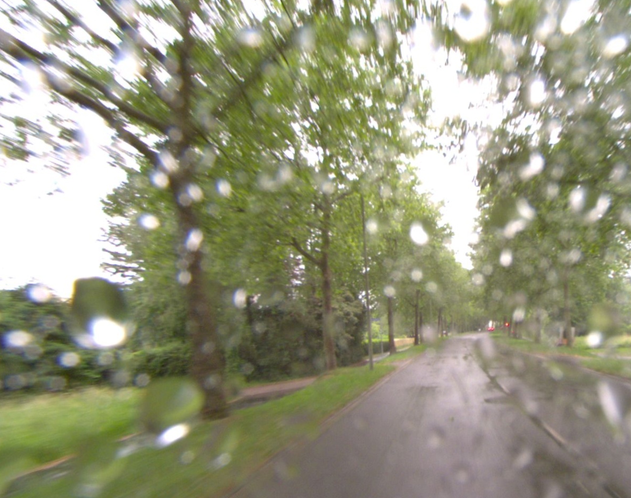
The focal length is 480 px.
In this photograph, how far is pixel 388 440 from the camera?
733cm

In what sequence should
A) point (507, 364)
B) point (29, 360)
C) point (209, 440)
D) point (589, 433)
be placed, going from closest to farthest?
1. point (589, 433)
2. point (209, 440)
3. point (507, 364)
4. point (29, 360)

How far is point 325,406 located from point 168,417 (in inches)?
399

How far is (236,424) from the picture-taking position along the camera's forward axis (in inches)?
361

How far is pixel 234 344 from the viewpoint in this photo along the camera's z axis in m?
31.6

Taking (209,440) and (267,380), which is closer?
(209,440)

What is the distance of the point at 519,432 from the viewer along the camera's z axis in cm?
719

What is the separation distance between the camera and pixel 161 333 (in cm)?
3751

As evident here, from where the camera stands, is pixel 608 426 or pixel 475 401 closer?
pixel 608 426

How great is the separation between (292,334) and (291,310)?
1577 millimetres

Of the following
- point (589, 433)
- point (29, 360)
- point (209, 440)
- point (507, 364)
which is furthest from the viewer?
point (29, 360)

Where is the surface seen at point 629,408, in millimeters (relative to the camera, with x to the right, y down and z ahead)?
(6431, 3166, 8348)

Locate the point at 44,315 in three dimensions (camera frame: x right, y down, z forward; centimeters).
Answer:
(-1180, 335, 2596)

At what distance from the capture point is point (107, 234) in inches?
1903

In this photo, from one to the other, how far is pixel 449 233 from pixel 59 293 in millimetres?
28501

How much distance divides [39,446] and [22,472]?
1.01 meters

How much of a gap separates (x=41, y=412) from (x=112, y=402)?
215cm

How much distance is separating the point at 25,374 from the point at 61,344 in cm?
244

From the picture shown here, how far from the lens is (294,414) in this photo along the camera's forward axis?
9.91 metres

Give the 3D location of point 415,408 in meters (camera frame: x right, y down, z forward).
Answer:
(2.28, 3.56, 10.36)

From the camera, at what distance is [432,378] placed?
16899mm

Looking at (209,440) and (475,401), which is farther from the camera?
(475,401)

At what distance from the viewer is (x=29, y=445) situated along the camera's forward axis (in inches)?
542
